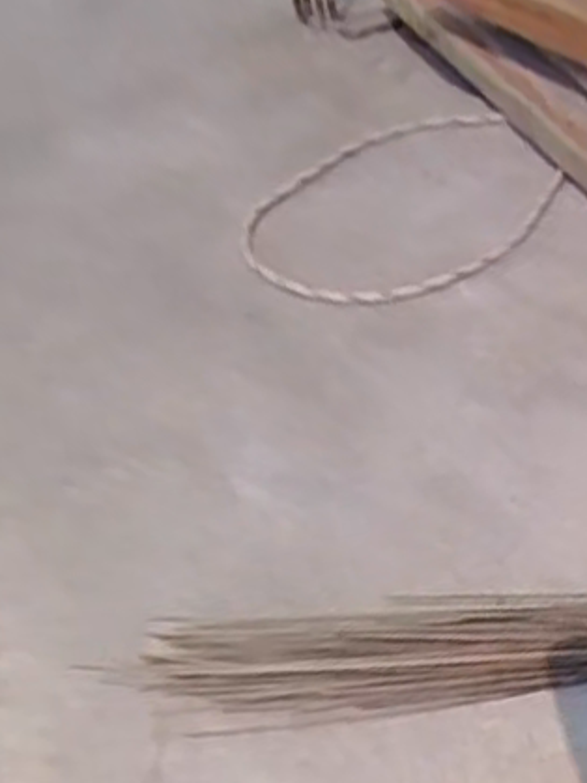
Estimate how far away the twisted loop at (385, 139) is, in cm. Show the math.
Endpoints: (289, 293), (559, 168)
True size: about 24.9 cm
Size in pixels = sqrt((559 - 289)^2 + (293 - 168)^2) = 298 px
Focal length: about 1190 px
Distance from the camera = focal length * true size / size in pixels = 1190 * 24.9 / 298 = 99.4 cm
